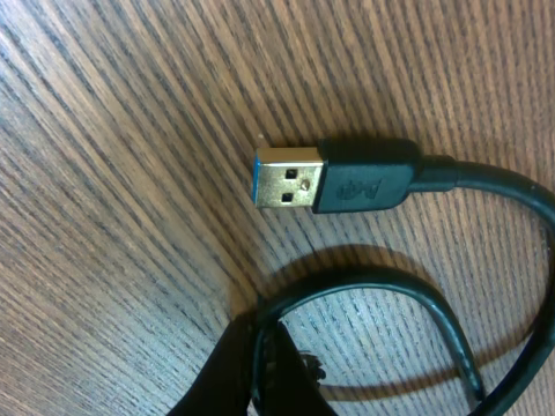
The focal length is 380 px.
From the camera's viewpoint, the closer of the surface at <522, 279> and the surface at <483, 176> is the surface at <483, 176>.
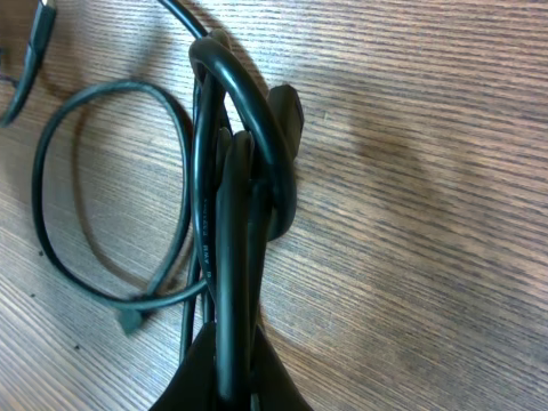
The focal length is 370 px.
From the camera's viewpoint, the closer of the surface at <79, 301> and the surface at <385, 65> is the surface at <385, 65>.
